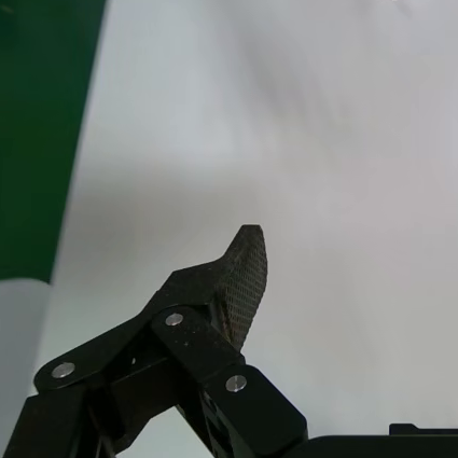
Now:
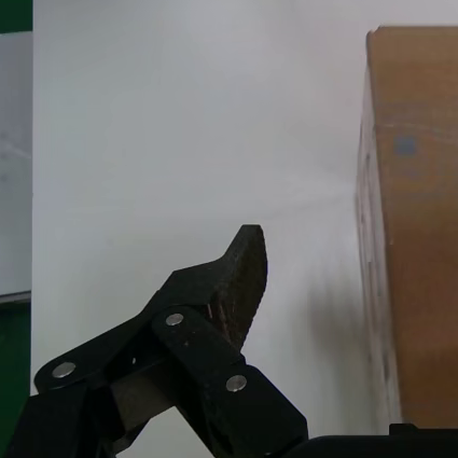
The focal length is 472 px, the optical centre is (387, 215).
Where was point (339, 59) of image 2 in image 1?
[321, 352]
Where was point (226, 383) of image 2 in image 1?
on the gripper
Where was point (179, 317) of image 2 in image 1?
on the gripper
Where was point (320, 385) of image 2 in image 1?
out of view
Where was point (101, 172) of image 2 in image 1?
out of view
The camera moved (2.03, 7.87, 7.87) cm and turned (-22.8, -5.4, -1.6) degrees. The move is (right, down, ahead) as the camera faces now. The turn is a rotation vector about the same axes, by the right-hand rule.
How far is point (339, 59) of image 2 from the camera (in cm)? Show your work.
Match in image 1: (321, 352)
Lens distortion: small
Corrected for the turn = (321, 352) rotated by (22.8, 5.4, 1.6) degrees = (367, 159)
Parallax in y = 159 - 59 = 100 px
Pixels from centre = 159 - 215 = -56 px
Depth = (focal length * move down - pixels from centre * move ahead) / parallax = (472 * 7.87 - (-56) * 7.87) / 100 = (3714.64 - (-440.72)) / 100 = 4155.36 / 100 = 41.6 cm
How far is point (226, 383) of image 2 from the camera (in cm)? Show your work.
Match in image 1: it moves with the camera, so can't triangulate
Estimated depth ~ 8.2 cm
